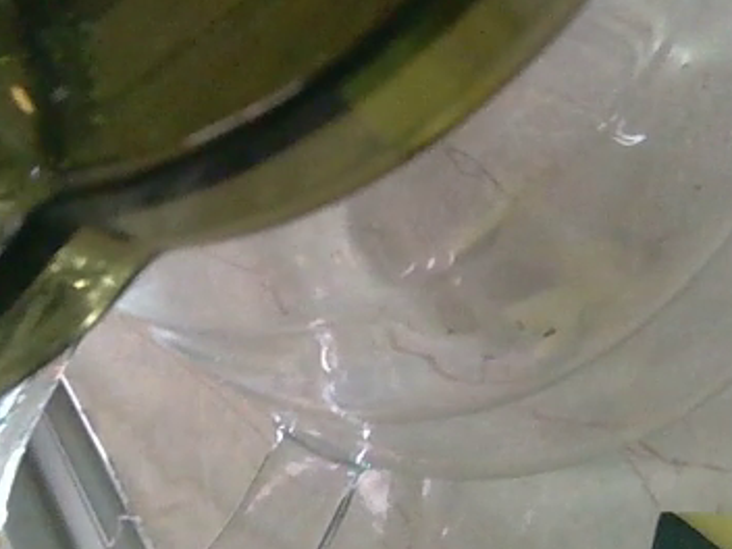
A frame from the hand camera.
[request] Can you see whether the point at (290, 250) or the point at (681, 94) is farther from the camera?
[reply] point at (290, 250)
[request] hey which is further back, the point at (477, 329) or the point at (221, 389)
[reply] point at (221, 389)
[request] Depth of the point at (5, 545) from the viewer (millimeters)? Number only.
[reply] 171
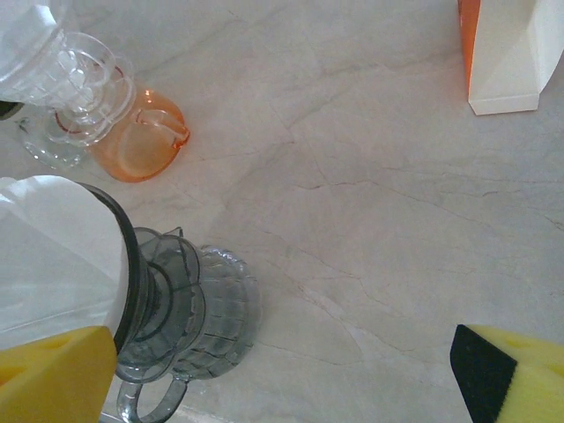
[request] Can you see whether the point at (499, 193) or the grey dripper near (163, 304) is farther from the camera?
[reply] point at (499, 193)
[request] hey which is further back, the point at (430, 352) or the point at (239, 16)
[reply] point at (239, 16)
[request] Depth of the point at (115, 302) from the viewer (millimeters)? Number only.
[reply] 136
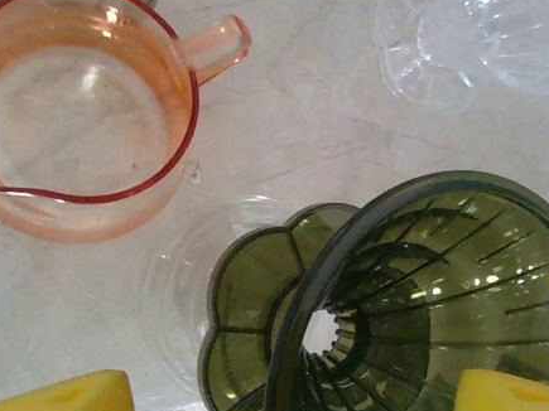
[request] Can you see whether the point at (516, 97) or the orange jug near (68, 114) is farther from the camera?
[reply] point at (516, 97)
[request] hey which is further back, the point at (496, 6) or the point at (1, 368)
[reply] point at (496, 6)
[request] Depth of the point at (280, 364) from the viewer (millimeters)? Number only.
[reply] 97
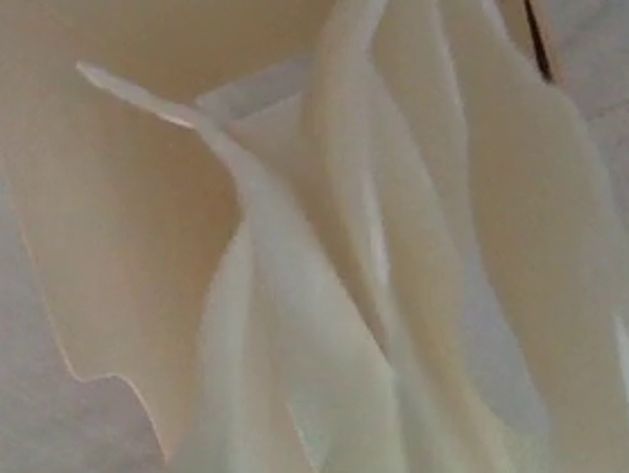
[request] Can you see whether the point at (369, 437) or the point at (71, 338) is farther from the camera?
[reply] point at (71, 338)
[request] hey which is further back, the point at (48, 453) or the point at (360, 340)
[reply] point at (48, 453)
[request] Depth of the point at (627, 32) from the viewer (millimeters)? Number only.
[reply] 182
